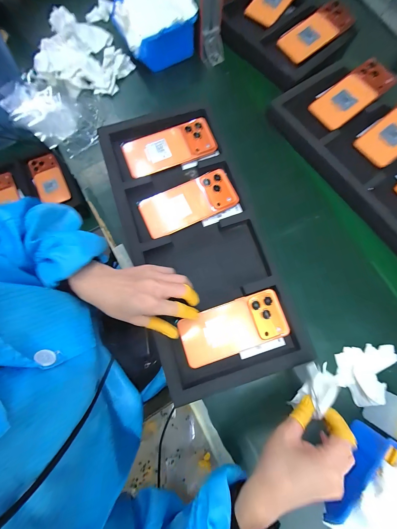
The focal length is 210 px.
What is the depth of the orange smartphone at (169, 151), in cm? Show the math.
Edge pixels: (126, 163), (212, 133)
Physical span parallel to the image plane ≈ 16.9 cm
Span in the image = √((212 - 126)² + (163 - 133)²) = 91 px
Distance from the camera = focal length × physical span / span in the image = 210 × 16.9 / 91 = 39.0 cm
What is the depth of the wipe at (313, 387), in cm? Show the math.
Edge pixels: (333, 374), (313, 418)
Physical span parallel to the image plane ≈ 6.4 cm
Span in the image = √((333 - 313)² + (418 - 374)²) = 48 px
Distance from the camera = focal length × physical span / span in the image = 210 × 6.4 / 48 = 28.0 cm
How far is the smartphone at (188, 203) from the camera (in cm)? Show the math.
Edge pixels: (144, 223), (233, 185)
Physical span parallel to the image plane ≈ 16.9 cm
Span in the image = √((233 - 144)² + (223 - 185)²) = 97 px
Distance from the camera = focal length × physical span / span in the image = 210 × 16.9 / 97 = 36.6 cm
